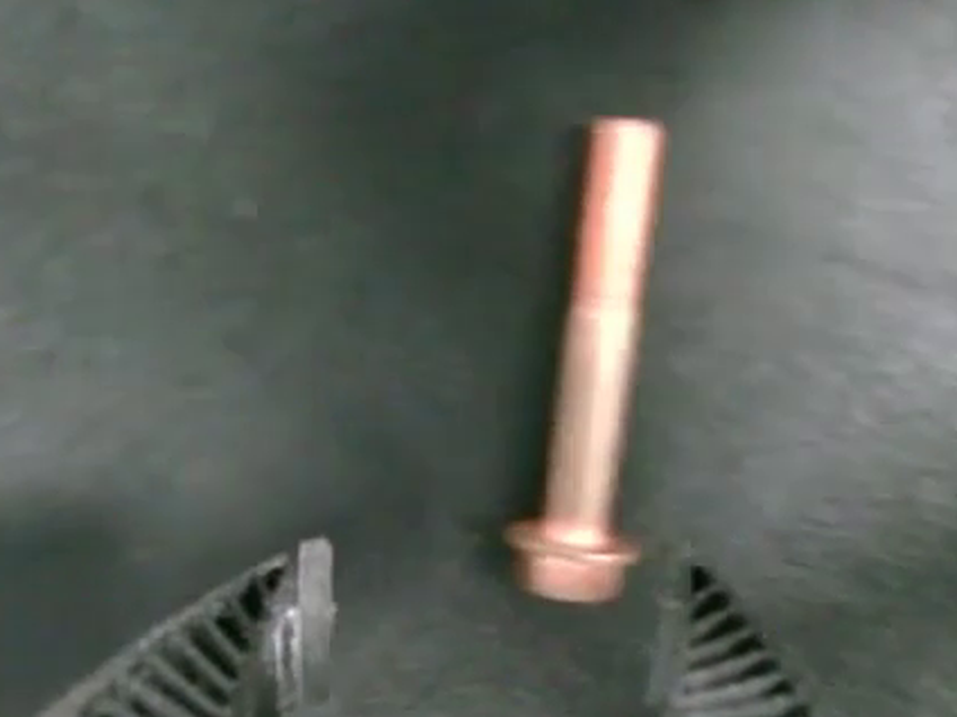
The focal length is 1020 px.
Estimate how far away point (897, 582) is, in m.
0.172
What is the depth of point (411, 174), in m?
0.163
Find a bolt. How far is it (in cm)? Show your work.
Pixel: (594, 348)
Opposite edges: (568, 601), (602, 117)
Size in the image = sqrt((602 - 568)**2 + (601 - 117)**2) = 485 px
Real size ~ 7.7 cm
Depth = focal length * real size / size in the image = 1020 * 7.7 / 485 = 16.2 cm
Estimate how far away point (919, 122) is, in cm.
15.5
